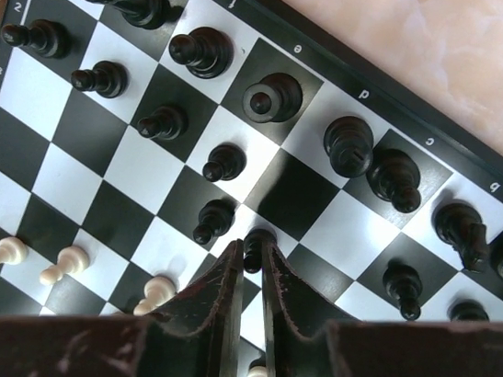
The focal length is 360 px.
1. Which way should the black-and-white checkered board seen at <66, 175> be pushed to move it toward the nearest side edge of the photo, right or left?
left
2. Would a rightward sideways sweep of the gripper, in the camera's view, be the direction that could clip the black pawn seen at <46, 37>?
no
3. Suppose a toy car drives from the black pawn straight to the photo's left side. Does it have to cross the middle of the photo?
no
